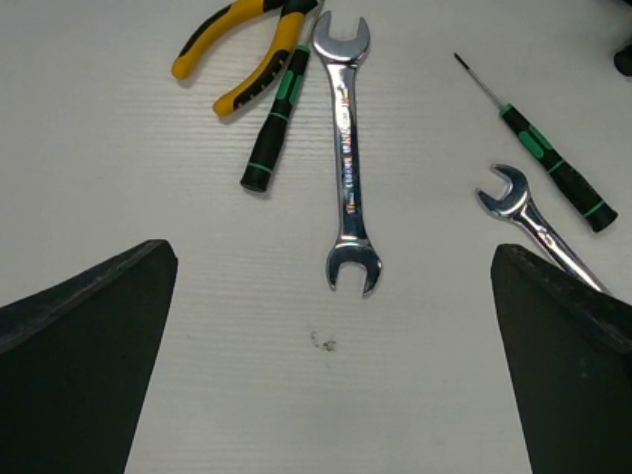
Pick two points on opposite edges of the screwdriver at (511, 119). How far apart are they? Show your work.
Real size ≈ 14.2 cm
Edge pixels: (456, 58), (608, 225)
Size in pixels = √((608 − 456)² + (225 − 58)²) = 226 px
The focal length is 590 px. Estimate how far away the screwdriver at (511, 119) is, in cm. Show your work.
Distance from the camera = focal length × real size / size in pixels = 590 × 14.2 / 226 = 37.1 cm
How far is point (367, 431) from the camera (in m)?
0.347
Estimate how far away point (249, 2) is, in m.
0.374
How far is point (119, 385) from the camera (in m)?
0.117
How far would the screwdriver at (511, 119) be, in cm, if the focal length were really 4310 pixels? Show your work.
Distance from the camera = focal length × real size / size in pixels = 4310 × 14.2 / 226 = 270.8 cm
